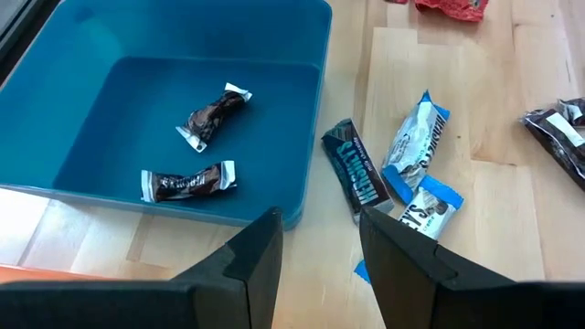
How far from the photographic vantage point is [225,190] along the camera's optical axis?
250mm

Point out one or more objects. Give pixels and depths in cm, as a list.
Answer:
- dark candy [359,171]: 22.7 cm

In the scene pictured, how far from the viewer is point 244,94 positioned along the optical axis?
270 mm

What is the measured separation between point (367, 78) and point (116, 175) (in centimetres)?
25.0

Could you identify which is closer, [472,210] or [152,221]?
[472,210]

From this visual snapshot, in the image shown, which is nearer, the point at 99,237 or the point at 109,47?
the point at 99,237

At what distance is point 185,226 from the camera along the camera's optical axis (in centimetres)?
24.2

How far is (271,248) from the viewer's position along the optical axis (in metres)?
0.079

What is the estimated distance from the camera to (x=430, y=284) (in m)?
0.061

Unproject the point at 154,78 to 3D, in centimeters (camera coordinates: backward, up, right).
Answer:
(-31.1, 9.4, -14.9)

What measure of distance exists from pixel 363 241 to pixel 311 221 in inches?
5.24

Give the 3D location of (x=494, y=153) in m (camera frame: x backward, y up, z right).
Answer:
(-0.238, 0.012, 0.162)

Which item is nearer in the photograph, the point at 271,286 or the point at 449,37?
the point at 271,286

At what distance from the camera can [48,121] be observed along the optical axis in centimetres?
26.4

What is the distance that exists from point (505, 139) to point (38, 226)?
0.405m

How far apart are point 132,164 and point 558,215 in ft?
1.145

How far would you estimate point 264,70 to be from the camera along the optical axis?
0.980 feet

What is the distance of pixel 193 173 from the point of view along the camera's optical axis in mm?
260
